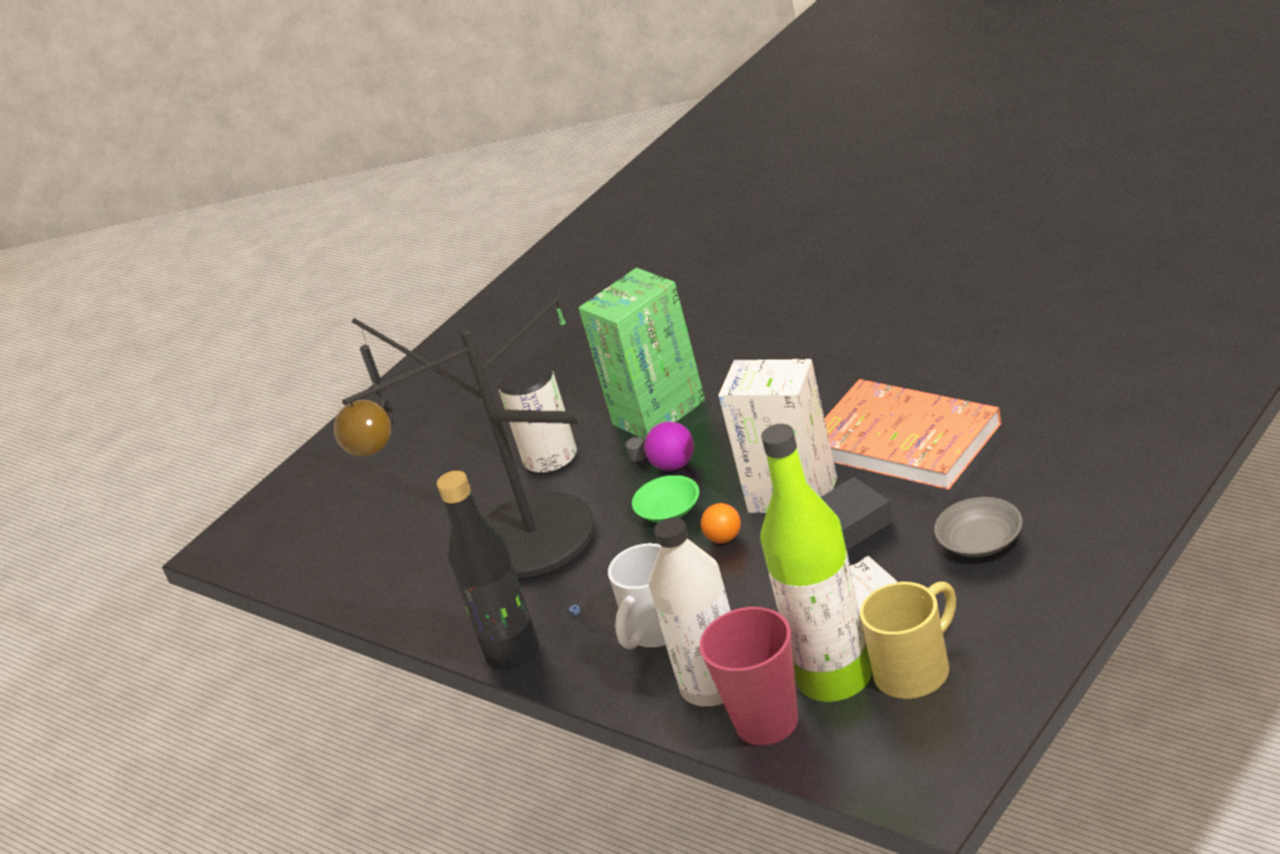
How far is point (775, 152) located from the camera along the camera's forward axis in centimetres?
289.3

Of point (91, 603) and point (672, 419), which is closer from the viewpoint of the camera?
point (672, 419)

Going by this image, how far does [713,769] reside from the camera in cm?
193.6

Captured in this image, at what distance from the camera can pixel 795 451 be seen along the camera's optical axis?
1.83 meters

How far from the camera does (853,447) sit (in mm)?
2251

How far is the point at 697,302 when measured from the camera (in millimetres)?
2615

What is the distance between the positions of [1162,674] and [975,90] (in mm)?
880

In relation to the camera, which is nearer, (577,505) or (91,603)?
(577,505)

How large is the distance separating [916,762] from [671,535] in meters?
0.31

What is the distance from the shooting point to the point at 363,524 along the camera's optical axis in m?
2.39

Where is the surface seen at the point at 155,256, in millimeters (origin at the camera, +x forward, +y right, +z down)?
(4685, -1124, -396)

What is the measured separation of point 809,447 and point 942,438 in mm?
171

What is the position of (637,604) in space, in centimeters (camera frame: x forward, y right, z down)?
(206.0, -0.3, 18.1)

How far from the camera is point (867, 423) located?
2.28 m

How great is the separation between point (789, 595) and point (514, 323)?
0.89 m

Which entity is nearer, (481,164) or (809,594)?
(809,594)

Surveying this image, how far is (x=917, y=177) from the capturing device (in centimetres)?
274.4
